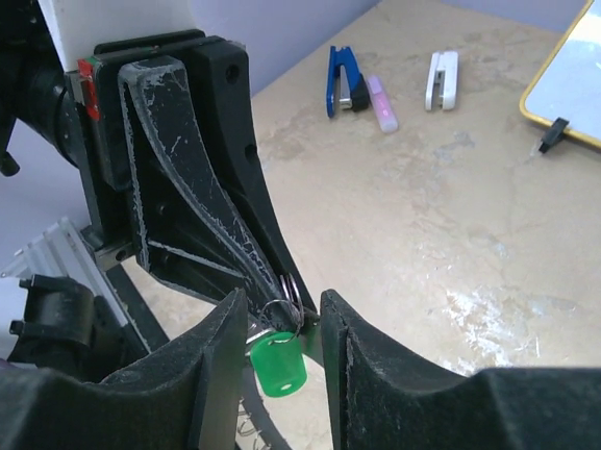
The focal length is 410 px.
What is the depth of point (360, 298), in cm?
46.3
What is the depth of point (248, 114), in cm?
17.0
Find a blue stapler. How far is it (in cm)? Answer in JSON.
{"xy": [353, 93], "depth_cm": 61.4}
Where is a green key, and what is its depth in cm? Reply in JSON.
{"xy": [277, 361], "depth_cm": 17.9}
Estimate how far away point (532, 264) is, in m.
0.427
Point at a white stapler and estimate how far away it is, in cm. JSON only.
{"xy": [444, 68], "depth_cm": 58.5}
